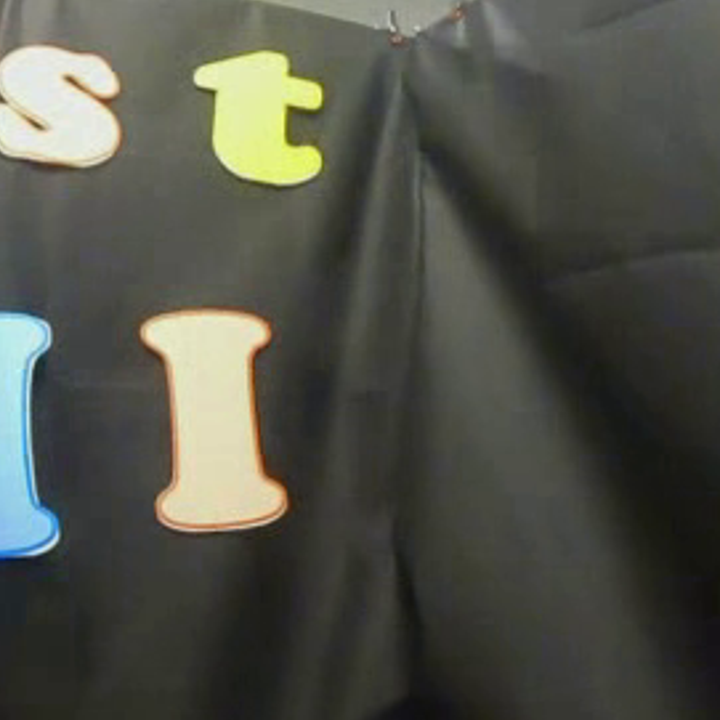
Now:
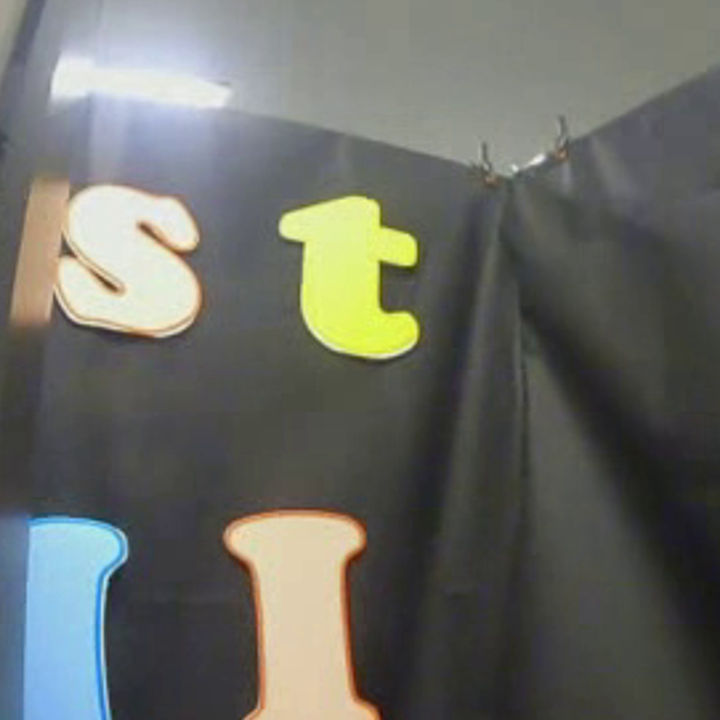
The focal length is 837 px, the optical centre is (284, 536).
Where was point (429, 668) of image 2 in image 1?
[336, 460]
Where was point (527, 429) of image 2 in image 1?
[423, 247]
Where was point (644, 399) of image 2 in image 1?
[520, 210]
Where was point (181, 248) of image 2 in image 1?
[103, 95]
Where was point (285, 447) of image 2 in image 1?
[198, 259]
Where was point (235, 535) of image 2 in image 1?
[150, 330]
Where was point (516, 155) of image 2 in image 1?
[419, 18]
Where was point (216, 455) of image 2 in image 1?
[134, 266]
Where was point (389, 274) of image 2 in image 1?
[295, 115]
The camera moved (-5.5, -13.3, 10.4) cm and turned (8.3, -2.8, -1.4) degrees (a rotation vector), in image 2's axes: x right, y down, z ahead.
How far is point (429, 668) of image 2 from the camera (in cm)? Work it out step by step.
Match in image 1: (336, 460)
Lens distortion: too large to triangulate
Depth ≈ 97.3 cm
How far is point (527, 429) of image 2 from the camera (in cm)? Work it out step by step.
Match in image 1: (423, 247)
Lens distortion: too large to triangulate
Depth ≈ 103.5 cm
